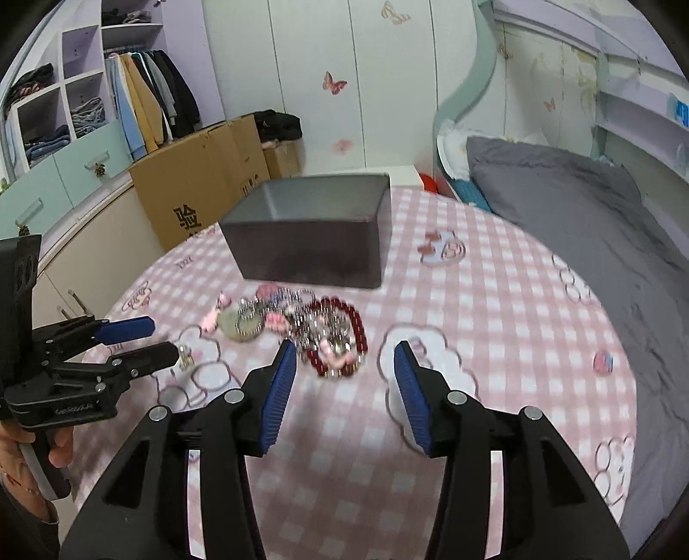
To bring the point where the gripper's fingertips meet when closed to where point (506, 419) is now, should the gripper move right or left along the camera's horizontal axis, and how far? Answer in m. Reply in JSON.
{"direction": "right", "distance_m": 0.052}

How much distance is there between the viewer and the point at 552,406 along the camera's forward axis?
0.119m

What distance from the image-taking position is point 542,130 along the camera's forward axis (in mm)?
1011

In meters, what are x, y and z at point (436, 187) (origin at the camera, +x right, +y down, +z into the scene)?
(0.492, -0.493, 1.281)

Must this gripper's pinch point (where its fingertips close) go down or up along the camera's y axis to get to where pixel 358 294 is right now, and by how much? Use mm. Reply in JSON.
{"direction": "up", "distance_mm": 25}

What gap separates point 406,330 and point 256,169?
37.19 inches

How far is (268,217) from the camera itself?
0.729 feet

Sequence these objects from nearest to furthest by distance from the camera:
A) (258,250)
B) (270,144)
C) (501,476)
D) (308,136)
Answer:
(501,476) < (258,250) < (270,144) < (308,136)

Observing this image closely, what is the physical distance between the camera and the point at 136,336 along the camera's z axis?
176 millimetres

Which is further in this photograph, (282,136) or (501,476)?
(282,136)

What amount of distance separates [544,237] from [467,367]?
2.136ft

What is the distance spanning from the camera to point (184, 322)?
225 millimetres

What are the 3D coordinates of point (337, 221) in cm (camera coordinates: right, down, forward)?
(-0.4, -4.2, 18.6)

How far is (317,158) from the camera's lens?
1.358 meters

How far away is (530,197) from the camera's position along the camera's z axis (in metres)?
0.714

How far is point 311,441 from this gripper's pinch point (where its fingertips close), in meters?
0.062

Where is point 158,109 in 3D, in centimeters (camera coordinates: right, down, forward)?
(-82.7, -76.7, 78.7)

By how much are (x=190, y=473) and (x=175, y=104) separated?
4.800 feet

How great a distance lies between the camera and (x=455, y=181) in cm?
103.2

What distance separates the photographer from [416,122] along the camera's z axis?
1.167 m

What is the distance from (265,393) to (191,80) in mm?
1605

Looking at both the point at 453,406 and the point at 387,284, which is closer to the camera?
the point at 453,406

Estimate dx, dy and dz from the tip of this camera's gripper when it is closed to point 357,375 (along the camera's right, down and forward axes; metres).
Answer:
(0.008, 0.026, 0.038)

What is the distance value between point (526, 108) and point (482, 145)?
512 mm

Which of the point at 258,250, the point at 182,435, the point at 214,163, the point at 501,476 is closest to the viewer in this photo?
the point at 182,435

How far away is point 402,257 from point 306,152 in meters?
1.307

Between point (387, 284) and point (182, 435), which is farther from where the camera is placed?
point (387, 284)
